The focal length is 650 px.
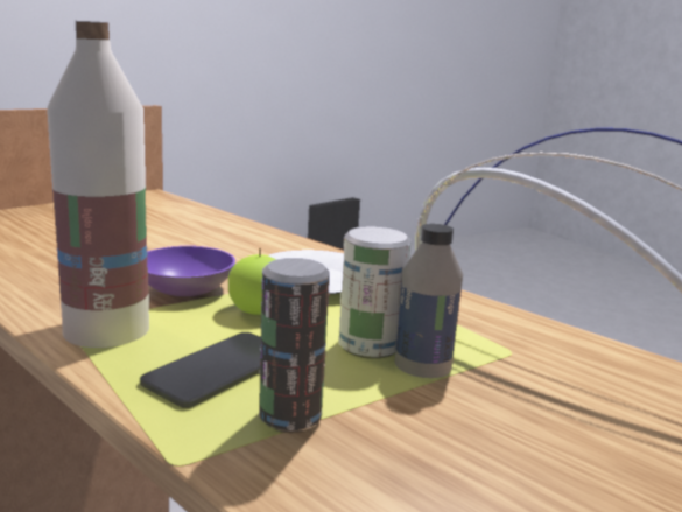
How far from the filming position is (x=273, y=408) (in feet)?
1.709

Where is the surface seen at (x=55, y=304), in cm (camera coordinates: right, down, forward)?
(-33.0, 5.7, 74.5)

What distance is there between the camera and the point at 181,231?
1062mm

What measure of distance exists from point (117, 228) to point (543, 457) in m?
0.428

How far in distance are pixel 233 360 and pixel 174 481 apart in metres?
0.160

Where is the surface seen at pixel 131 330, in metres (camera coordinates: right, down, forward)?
(-0.214, 0.076, 0.660)

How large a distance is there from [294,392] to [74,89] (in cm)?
33.7

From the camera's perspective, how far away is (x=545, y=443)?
1.776 ft

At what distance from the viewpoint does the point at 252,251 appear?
0.983 m

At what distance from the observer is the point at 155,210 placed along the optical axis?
3.878 ft

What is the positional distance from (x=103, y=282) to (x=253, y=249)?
0.380 metres

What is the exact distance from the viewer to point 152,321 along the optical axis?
717 millimetres

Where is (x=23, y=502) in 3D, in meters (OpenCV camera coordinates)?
(-0.638, 0.495, 1.301)

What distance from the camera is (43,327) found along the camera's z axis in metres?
0.687

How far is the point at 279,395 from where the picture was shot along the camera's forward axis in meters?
0.515

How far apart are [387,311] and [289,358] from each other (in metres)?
0.169

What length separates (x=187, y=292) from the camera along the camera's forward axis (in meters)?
0.767
